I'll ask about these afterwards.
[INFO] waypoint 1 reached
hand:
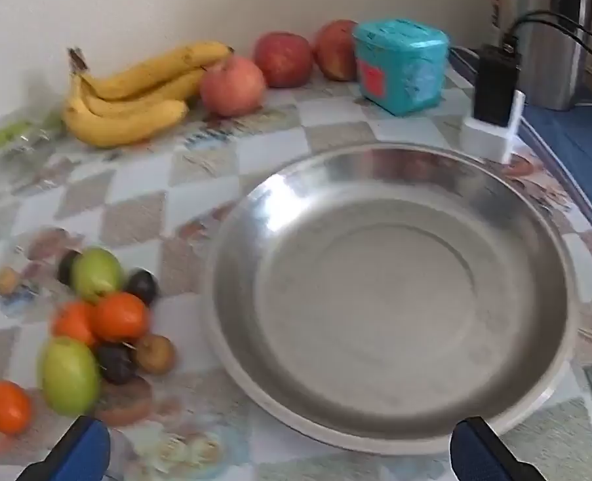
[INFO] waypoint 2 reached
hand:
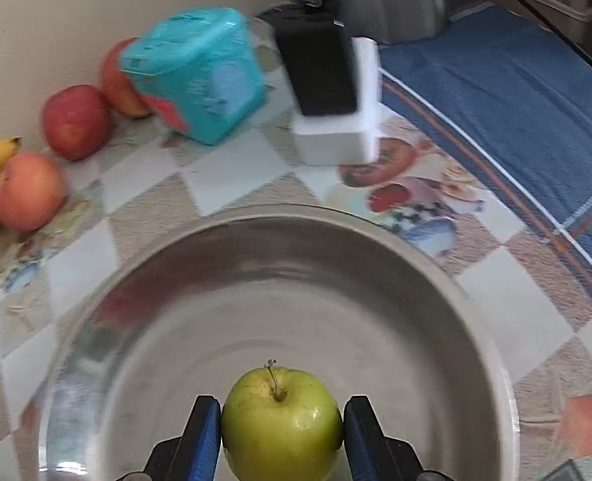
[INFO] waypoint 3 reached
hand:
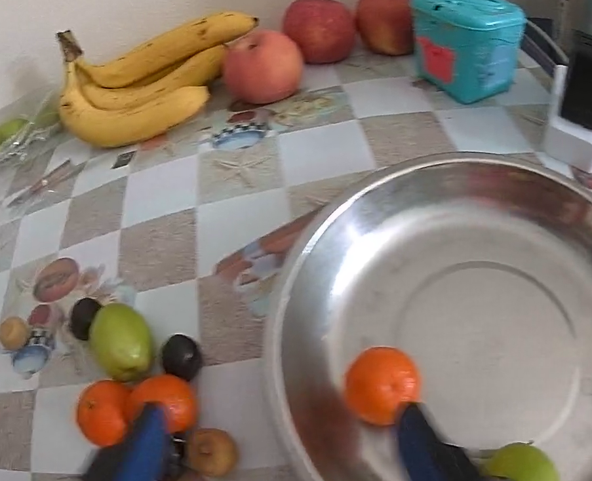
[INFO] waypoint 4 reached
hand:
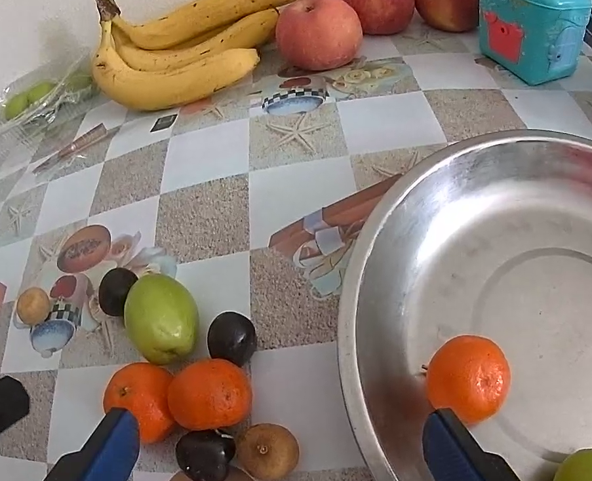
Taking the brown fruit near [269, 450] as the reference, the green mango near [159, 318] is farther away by 3.6 cm.
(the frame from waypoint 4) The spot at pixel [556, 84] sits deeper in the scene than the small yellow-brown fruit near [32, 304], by 4.7 cm.
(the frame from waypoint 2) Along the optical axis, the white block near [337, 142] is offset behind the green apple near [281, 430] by 14.8 cm.
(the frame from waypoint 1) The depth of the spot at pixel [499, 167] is 33.6 cm.
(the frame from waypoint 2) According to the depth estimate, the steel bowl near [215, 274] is 22.2 cm from the camera.
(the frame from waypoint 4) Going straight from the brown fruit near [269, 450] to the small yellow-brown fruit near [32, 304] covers 19.3 cm.
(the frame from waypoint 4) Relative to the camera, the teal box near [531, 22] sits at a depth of 23.3 cm.
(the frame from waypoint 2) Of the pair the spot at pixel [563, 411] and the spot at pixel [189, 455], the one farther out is the spot at pixel [563, 411].
